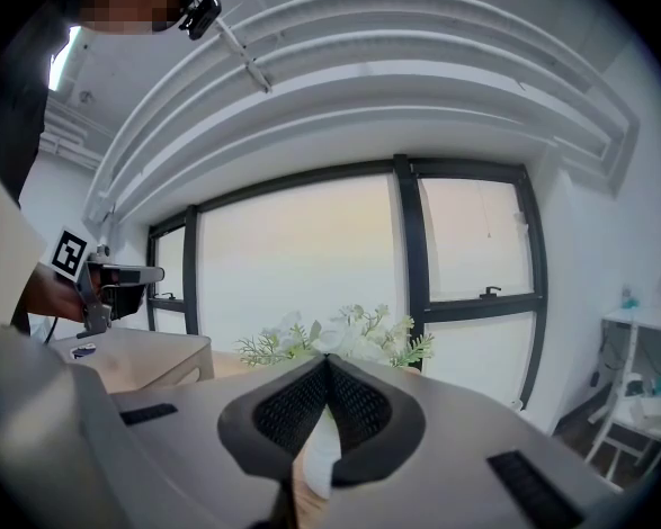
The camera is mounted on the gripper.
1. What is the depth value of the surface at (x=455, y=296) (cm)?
79.1
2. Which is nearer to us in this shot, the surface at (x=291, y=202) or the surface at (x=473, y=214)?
surface at (x=473, y=214)
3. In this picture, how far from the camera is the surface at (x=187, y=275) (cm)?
116.0
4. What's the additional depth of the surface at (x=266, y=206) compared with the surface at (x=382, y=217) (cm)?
16.3
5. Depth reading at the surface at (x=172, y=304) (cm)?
122.8
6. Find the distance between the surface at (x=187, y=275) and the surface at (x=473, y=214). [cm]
205.5
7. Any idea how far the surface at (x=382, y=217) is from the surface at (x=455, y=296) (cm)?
59.8
